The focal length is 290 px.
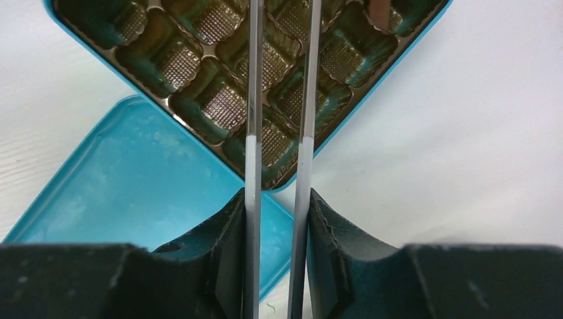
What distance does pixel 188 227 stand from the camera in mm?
232

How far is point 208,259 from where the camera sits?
6.1 centimetres

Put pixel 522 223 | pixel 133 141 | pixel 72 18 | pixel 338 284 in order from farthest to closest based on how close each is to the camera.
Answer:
pixel 522 223, pixel 133 141, pixel 72 18, pixel 338 284

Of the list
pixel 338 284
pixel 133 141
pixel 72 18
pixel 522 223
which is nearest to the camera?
pixel 338 284

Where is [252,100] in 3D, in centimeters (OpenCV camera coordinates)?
(-1.1, -2.3, 11.1)

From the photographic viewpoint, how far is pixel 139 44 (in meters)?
0.189

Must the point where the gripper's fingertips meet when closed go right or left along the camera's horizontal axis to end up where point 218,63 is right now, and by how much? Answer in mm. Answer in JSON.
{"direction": "left", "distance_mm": 37}

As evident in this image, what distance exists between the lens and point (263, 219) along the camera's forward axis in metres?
0.234

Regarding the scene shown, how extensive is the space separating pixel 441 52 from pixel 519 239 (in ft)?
0.578

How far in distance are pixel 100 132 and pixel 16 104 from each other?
6.6 cm

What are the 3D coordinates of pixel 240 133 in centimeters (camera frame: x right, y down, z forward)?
(-2.9, -1.9, 20.8)

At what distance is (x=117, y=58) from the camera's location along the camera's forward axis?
6.74 inches

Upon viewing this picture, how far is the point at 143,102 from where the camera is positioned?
220 mm

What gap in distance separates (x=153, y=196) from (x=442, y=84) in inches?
9.85

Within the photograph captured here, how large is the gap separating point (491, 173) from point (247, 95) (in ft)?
0.701

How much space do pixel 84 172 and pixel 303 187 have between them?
19.7cm

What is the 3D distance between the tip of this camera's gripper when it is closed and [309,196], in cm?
3.7

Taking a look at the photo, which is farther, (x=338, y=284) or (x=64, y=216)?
(x=64, y=216)

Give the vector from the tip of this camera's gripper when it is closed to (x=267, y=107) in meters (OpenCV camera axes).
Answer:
(-0.007, -0.056, 0.063)

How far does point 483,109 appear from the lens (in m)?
0.235

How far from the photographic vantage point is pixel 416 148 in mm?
236

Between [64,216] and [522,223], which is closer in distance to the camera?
[64,216]

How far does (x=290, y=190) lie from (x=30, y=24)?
0.764 feet

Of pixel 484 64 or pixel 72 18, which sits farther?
pixel 484 64

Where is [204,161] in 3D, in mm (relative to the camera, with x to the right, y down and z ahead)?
(-60, 0, 227)

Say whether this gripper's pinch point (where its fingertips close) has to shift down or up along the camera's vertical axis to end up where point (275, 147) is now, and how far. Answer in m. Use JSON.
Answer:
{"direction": "up", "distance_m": 0.027}

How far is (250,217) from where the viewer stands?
0.112 metres
